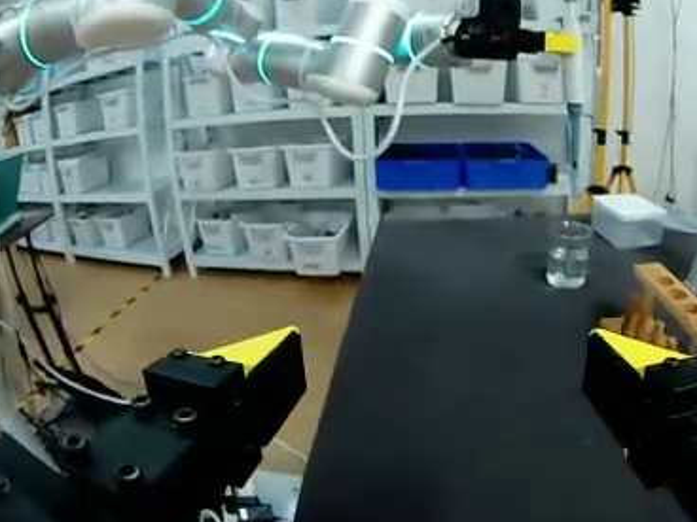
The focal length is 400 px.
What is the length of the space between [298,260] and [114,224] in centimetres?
152.7

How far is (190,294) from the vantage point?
2.244m

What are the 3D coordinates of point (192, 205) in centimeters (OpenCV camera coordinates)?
(-105.9, -32.6, 252.1)

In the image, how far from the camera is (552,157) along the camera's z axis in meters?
2.188

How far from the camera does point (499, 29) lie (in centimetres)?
43.4

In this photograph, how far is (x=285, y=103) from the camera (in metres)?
1.978

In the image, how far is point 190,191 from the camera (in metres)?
2.218

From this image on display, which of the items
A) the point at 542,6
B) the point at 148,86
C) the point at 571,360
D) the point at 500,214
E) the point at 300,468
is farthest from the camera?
the point at 148,86

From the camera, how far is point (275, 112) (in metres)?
1.952

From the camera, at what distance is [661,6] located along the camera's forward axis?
159.6cm

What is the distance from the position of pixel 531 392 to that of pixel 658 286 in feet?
0.546

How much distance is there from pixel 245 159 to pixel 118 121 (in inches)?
38.97

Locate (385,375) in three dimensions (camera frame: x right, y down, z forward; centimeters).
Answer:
(3.4, 11.9, 40.4)

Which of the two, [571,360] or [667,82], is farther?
[667,82]

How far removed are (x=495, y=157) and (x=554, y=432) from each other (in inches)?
80.17

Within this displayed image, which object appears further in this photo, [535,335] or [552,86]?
[552,86]

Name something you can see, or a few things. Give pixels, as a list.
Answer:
- beaker (571, 252)

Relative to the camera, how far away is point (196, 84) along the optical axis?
2.025m
